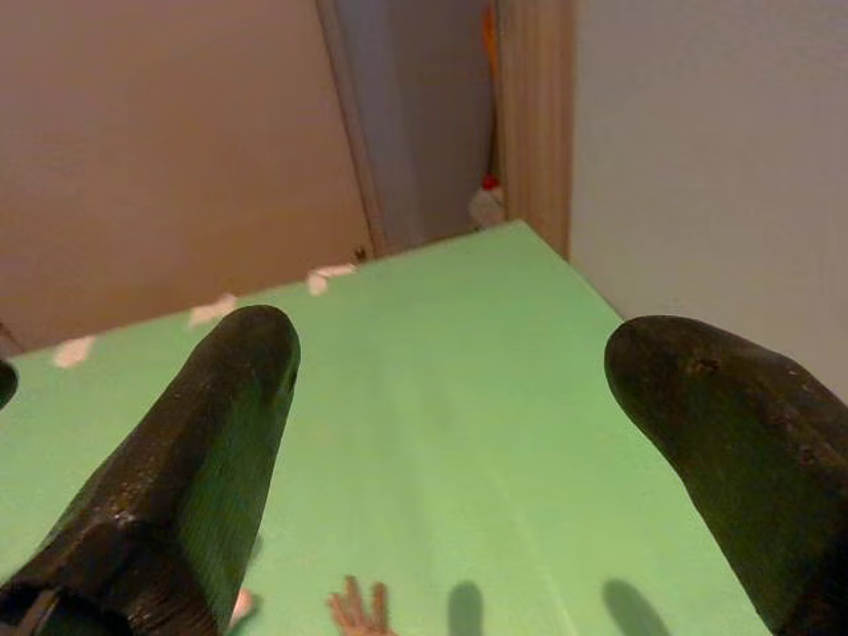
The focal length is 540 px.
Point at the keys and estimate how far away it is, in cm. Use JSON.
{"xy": [353, 607], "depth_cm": 30.2}
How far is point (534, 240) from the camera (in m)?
0.613
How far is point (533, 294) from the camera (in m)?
0.526
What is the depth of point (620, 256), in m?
0.462
